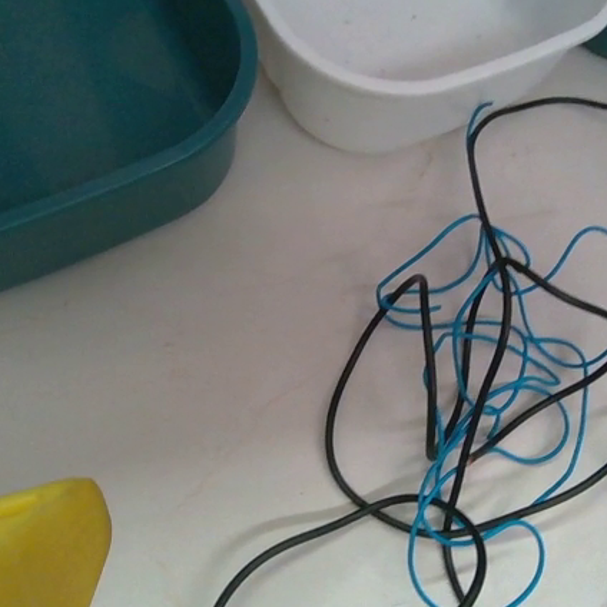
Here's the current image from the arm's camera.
Horizontally, the dark teal plastic tray at (x=86, y=79) falls on this side of the gripper in the photo: left
The side of the image the dark teal plastic tray at (x=86, y=79) must move toward to reach the white tray at (x=385, y=46) is the right.
The vertical direction in the image that takes the gripper toward the white tray at (x=385, y=46) is up.
